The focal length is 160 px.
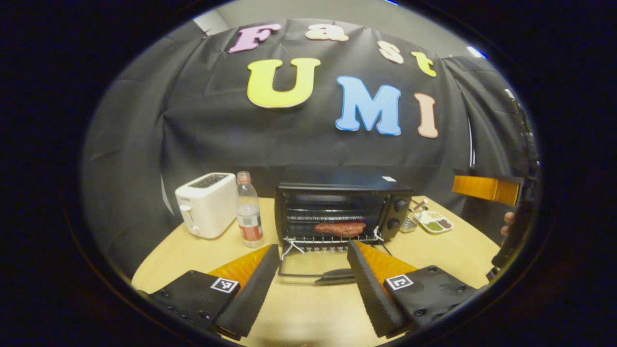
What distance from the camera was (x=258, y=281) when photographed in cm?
7.6

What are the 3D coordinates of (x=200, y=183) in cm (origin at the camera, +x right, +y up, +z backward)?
(-34.9, -2.4, -40.8)

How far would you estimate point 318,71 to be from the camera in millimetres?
574

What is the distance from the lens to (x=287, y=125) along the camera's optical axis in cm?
63.7

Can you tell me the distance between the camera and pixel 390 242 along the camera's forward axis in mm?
409

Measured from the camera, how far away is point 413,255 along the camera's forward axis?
32.6 cm

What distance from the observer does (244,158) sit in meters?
0.66

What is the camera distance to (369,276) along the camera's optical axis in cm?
7.5

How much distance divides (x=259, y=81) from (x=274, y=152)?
15.68 inches

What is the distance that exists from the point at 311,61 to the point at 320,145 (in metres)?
0.50

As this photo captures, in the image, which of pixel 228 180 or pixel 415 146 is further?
pixel 415 146

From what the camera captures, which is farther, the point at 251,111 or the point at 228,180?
the point at 251,111

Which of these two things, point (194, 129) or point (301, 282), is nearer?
point (301, 282)

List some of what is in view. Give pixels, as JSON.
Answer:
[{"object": "black electric oven", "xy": [343, 202]}, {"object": "wire rack", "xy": [332, 239]}]

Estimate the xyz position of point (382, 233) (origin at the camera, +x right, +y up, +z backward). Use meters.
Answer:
(0.218, -0.192, -0.392)

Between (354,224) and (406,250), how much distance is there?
0.690 ft

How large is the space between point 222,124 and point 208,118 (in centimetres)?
9.4

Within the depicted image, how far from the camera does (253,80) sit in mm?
551
